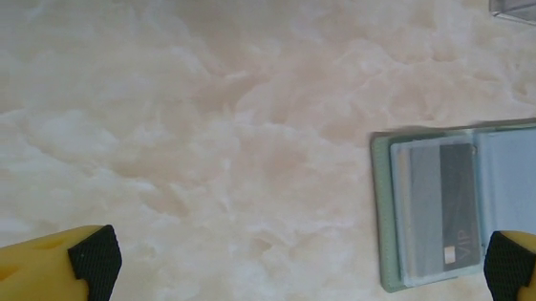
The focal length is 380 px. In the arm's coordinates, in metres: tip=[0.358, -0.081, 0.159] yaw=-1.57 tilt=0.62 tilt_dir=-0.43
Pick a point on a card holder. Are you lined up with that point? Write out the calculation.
Card holder: pixel (453, 187)
Spot straight below the gripper: (235, 187)
Gap right in the picture ≈ 0.151 m
Gap up in the picture ≈ -0.002 m
Picture right, in the arm's axes = (cos(yaw), sin(yaw)) = (cos(-1.57), sin(-1.57)) = (0.001, -1.000)
Picture up, in the arm's axes = (-sin(yaw), cos(yaw)) = (1.000, 0.001)
Move = gap right × picture right + gap up × picture up = 0.151 × (0.001, -1.000) + (-0.002) × (1.000, 0.001) = (-0.002, -0.151) m
New position = tip + move = (0.358, -0.081) + (-0.002, -0.151) = (0.356, -0.232) m
Distance to move = √((-0.002)² + (-0.151)²) = 0.151 m
Lined up (within 0.02 m)? 0.151 ≥ 0.02, so no
